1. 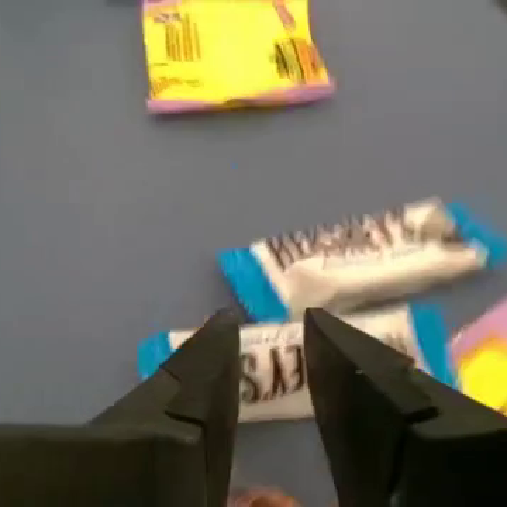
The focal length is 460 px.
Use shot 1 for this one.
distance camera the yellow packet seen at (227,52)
0.199 meters

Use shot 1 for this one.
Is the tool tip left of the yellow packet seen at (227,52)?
nope

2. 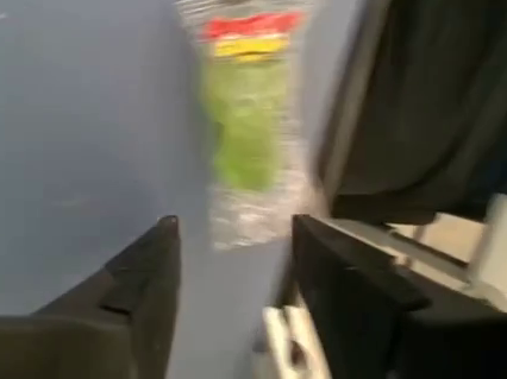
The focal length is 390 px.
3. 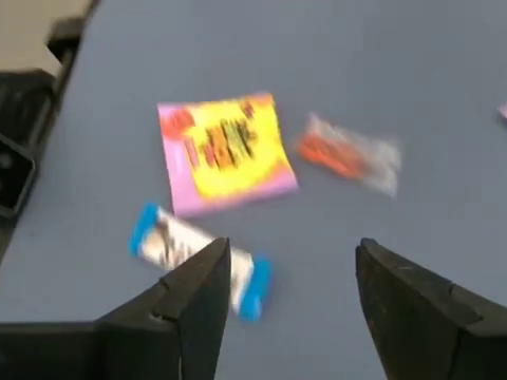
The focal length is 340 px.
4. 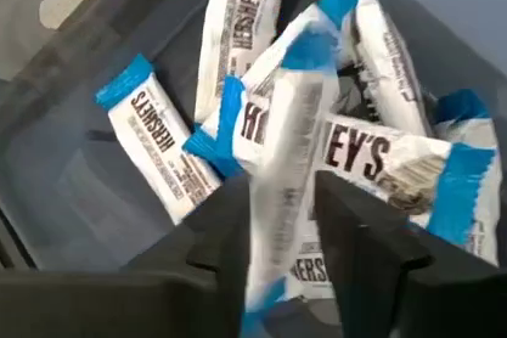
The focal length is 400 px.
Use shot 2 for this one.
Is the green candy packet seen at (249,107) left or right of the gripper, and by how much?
right: 0.004 meters

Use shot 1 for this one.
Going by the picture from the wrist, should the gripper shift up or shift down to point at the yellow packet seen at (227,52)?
up

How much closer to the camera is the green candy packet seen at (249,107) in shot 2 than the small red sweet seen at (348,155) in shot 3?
0.124 meters

